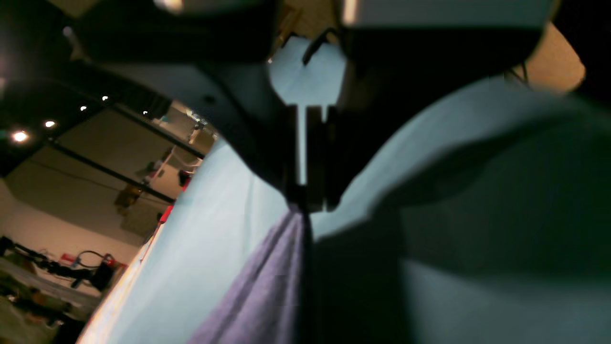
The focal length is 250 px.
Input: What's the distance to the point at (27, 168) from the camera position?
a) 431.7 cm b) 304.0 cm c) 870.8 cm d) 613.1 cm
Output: b)
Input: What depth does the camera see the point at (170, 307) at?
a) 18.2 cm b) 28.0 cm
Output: b)
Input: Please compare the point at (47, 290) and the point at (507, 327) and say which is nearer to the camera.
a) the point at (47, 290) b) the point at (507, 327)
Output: b)
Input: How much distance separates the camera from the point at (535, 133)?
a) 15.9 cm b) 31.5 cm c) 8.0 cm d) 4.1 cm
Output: c)
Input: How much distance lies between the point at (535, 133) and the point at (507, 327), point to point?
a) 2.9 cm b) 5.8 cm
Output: b)
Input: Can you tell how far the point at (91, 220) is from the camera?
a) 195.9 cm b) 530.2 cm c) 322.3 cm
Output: c)
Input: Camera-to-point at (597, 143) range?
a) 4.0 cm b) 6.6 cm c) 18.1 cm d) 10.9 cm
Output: b)
